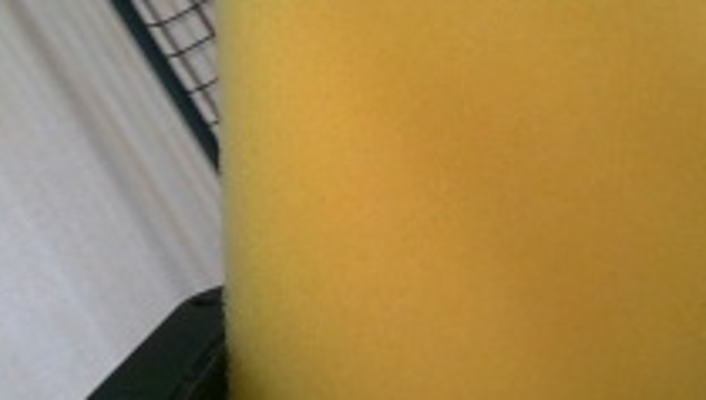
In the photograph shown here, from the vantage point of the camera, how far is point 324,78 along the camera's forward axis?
0.238 ft

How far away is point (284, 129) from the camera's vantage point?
7.4cm

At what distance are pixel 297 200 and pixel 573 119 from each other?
0.092 feet

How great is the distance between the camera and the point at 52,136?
24.8 cm

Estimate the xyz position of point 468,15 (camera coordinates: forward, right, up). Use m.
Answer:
(0.070, 0.011, 0.017)

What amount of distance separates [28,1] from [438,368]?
9.27 inches

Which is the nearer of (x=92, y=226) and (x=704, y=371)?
(x=704, y=371)

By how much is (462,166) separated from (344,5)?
19 millimetres

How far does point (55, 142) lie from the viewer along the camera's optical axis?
9.75 inches

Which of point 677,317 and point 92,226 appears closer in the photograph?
point 677,317

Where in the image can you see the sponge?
(526, 287)

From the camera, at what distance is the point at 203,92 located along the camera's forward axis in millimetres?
251

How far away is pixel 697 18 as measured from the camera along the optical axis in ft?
0.226

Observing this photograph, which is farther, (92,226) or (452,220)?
(92,226)

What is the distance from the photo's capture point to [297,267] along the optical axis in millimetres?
74

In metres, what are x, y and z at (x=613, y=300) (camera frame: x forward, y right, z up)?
(0.069, 0.026, -0.010)

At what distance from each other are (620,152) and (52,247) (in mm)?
208

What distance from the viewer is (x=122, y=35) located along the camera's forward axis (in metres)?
0.257
